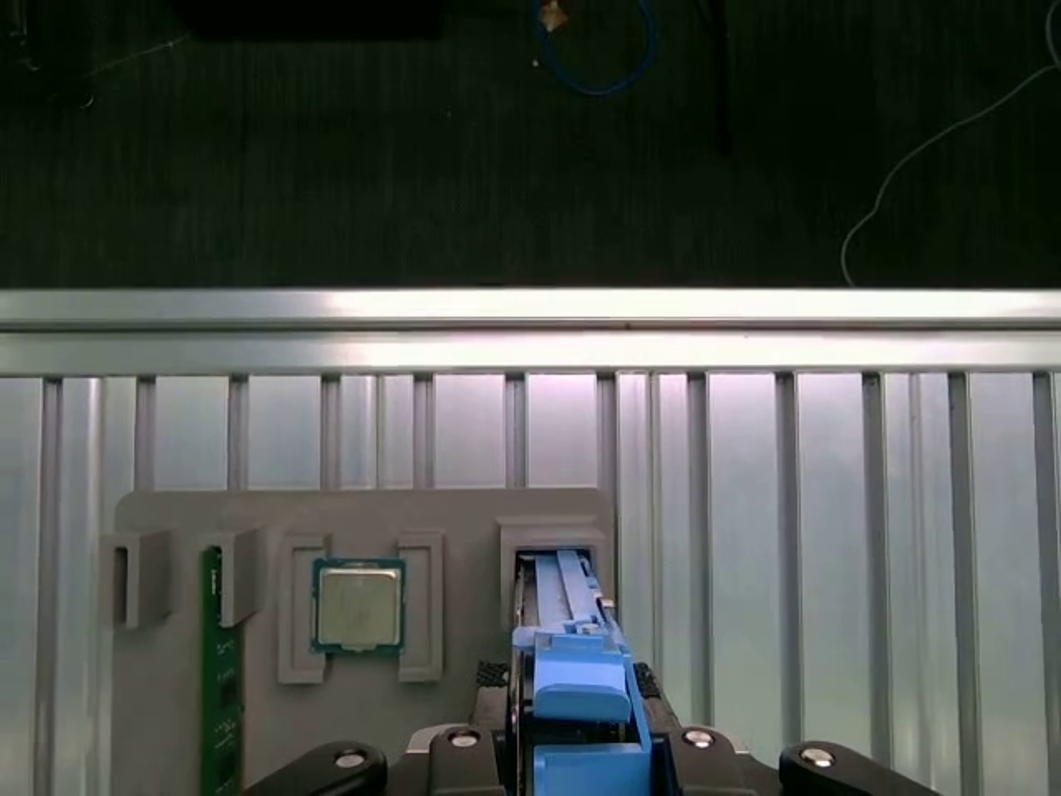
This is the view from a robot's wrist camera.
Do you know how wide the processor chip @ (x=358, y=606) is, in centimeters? Maybe 3.5 cm.
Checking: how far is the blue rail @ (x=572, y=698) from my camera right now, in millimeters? That's 119 mm.
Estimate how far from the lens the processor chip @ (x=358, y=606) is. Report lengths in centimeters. Approximately 25.7 cm.
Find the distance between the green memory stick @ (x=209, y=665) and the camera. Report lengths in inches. Estimated at 9.7 in.
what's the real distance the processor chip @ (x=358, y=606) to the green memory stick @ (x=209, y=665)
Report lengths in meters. Around 0.058 m.
